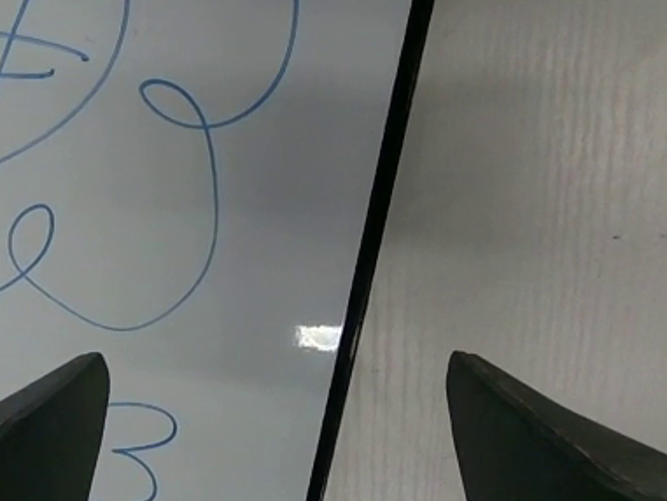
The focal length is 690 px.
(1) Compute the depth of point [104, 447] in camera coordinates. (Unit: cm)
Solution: That's 24.9 centimeters.
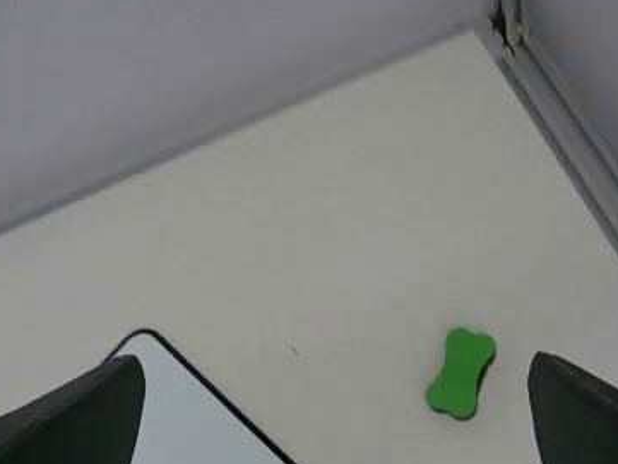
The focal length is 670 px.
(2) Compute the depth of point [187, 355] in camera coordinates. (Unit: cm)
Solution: That's 65.1 centimeters.
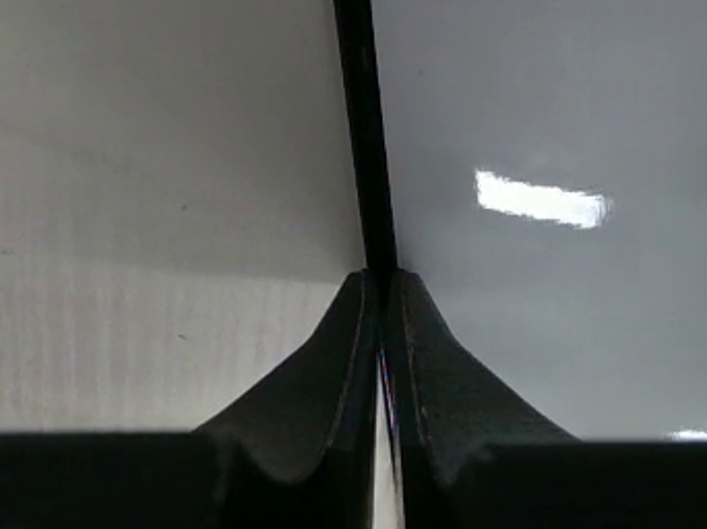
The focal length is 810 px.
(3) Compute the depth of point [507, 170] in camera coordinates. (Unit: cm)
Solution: That's 14.1 centimeters.
